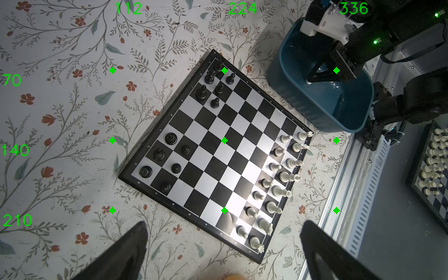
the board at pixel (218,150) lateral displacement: left 0.7 centimetres
